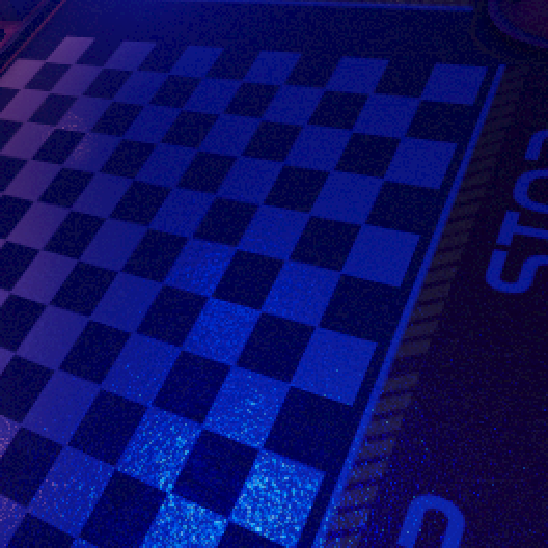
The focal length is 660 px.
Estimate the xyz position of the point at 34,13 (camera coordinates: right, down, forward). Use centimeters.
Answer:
(-598, -657, 1645)

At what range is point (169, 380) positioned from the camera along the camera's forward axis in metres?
9.61

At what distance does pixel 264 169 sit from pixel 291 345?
137 inches

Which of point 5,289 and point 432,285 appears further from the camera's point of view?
point 5,289

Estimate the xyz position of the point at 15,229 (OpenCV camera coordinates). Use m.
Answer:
(-4.75, -0.87, 12.40)

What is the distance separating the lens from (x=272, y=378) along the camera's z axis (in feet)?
29.9

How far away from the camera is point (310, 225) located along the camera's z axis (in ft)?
34.0

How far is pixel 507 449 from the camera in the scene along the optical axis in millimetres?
7709

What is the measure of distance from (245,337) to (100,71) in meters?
8.01

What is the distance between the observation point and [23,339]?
428 inches

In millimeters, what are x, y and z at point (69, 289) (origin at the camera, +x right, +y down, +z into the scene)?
(-3369, 213, 11165)

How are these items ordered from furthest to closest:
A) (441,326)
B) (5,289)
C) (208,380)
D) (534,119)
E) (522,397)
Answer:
(5,289), (534,119), (208,380), (441,326), (522,397)

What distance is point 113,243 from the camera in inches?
451

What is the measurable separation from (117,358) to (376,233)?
430 centimetres

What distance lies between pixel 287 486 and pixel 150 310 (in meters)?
3.60

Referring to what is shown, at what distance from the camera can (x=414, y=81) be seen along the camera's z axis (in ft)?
37.5

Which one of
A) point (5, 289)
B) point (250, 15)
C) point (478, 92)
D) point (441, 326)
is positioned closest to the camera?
point (441, 326)

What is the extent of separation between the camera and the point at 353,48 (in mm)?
12397

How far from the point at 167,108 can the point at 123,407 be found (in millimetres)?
6223

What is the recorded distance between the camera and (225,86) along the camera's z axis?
12917 mm

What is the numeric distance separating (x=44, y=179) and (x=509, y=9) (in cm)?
924

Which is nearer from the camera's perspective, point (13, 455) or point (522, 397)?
point (522, 397)

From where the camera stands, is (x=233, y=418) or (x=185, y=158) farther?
(x=185, y=158)
